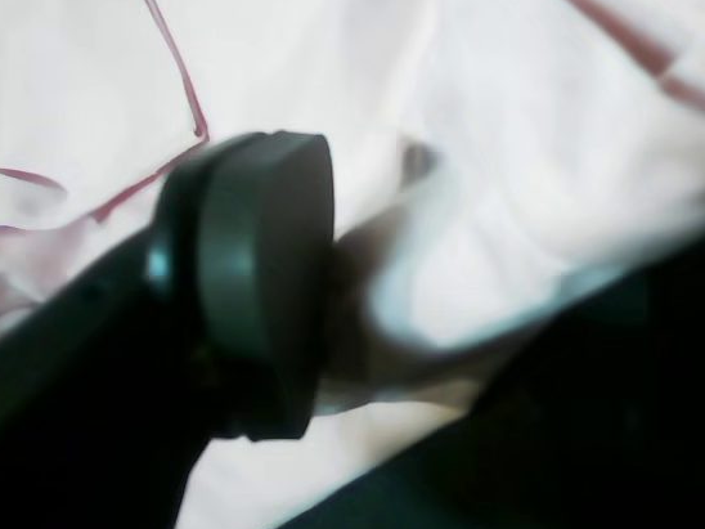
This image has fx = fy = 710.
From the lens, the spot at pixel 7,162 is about 289 millimeters away.
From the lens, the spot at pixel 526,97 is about 115 millimeters away.
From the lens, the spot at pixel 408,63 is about 137 millimeters away.
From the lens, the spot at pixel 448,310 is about 134 millimeters away.
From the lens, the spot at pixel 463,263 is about 130 millimeters away.
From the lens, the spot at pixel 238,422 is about 96 millimeters away.
